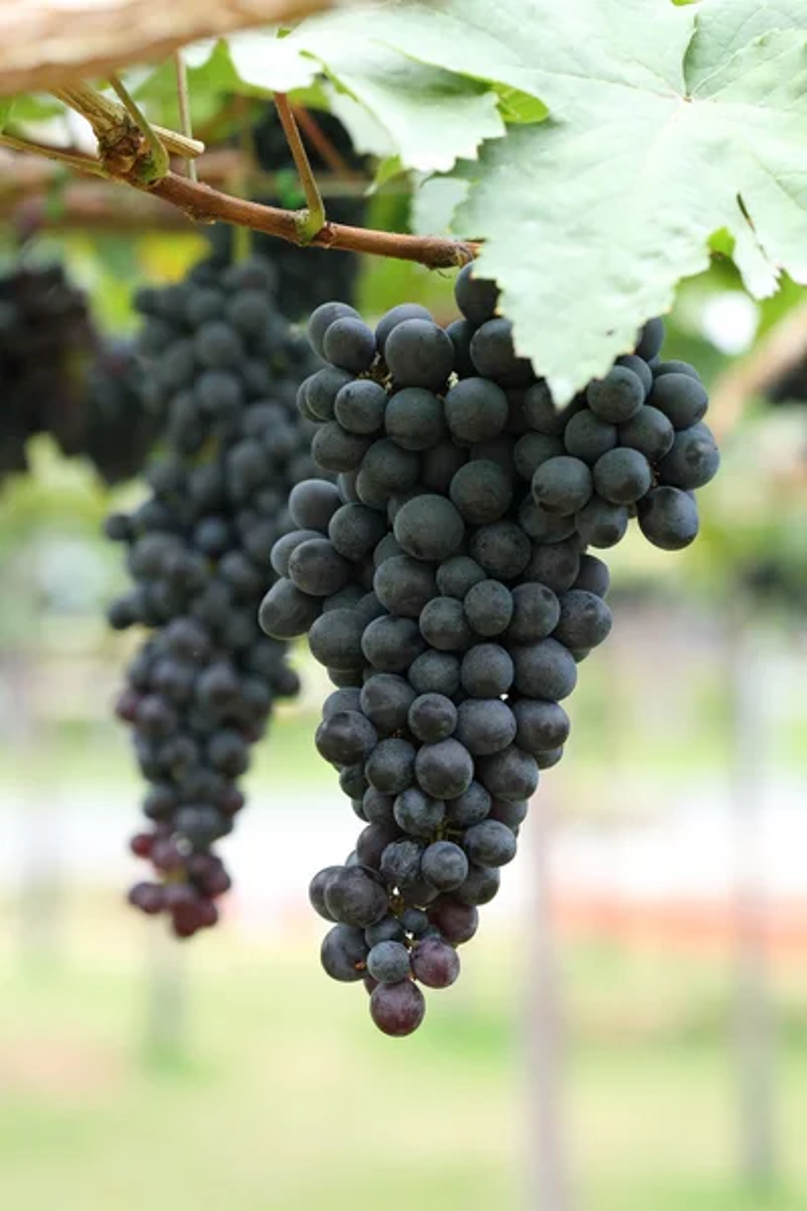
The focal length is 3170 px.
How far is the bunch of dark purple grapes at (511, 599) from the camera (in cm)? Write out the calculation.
Edge pixels: (507, 323), (328, 971)
True span ≈ 18.7 cm
Span in pixels = sqrt((507 - 328)^2 + (971 - 323)^2) = 672 px
Distance = focal length * true span / span in pixels = 3170 * 18.7 / 672 = 88.2 cm
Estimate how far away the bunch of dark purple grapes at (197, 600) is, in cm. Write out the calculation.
Edge pixels: (219, 259), (180, 939)
True span ≈ 23.8 cm
Span in pixels = sqrt((219 - 180)^2 + (939 - 259)^2) = 681 px
Distance = focal length * true span / span in pixels = 3170 * 23.8 / 681 = 110.8 cm
